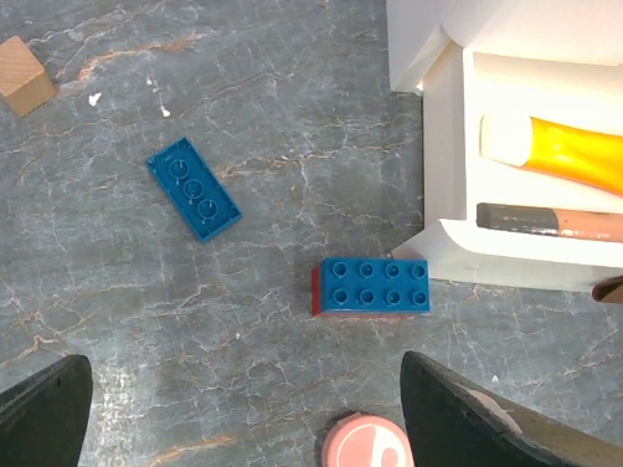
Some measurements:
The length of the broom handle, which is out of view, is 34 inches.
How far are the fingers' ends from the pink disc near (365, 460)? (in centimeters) 21
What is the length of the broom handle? The broom handle is 34 inches long.
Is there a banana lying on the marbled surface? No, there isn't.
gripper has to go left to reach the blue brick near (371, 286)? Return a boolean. False
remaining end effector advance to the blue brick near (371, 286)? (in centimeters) 13
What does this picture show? A gripper's dark fingers are above a grey marbled surface with toy bricks, a small wooden block, a round pink object and an open white drawer holding a few items.
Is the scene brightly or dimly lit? Brightly lit
